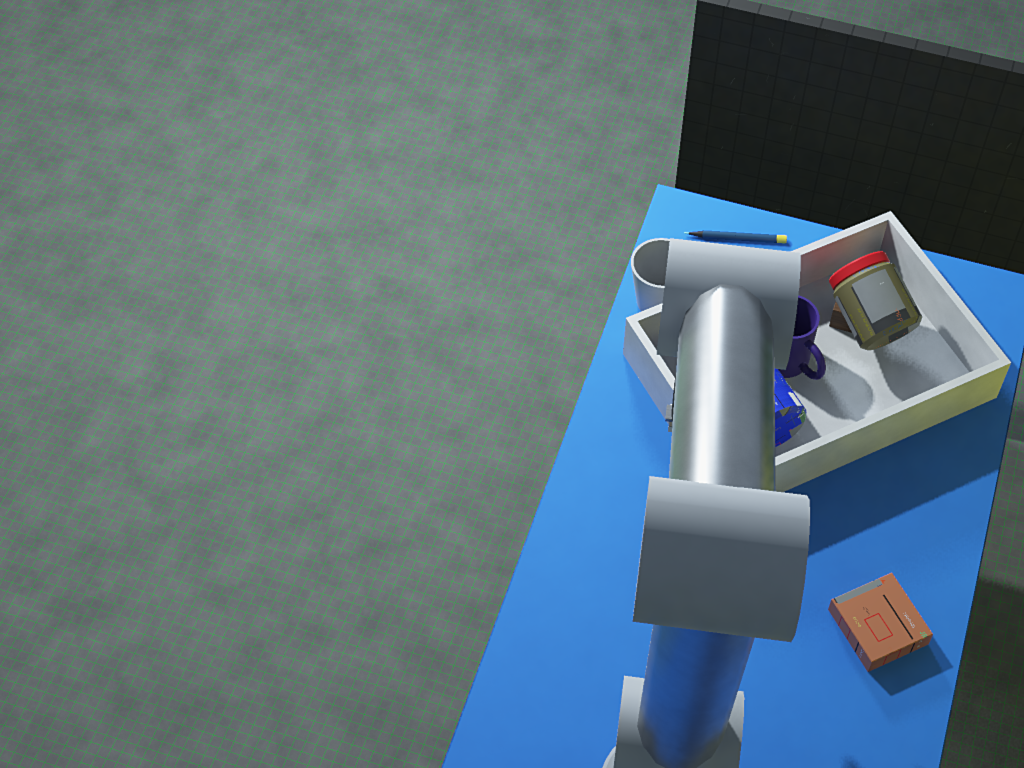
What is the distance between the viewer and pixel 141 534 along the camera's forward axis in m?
2.726

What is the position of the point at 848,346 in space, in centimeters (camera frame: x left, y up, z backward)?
(-42.0, 4.7, -215.7)

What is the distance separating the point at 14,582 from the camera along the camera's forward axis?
2679mm

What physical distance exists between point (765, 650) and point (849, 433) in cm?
27.3

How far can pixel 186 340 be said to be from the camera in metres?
2.938

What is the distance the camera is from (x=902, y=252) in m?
2.178

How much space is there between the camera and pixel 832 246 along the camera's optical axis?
85.33 inches

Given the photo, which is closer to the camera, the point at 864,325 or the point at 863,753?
the point at 863,753

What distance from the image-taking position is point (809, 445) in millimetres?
1990

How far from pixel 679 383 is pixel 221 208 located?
1.811m

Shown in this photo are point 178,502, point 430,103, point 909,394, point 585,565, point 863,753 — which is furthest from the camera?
point 430,103

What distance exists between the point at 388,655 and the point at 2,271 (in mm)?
1017

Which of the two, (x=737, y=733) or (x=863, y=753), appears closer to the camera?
(x=737, y=733)

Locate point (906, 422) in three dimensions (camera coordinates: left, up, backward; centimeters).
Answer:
(-46.8, -4.6, -205.1)

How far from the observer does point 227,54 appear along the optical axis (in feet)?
10.881

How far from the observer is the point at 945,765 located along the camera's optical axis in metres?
2.510

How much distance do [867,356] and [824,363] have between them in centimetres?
10.6
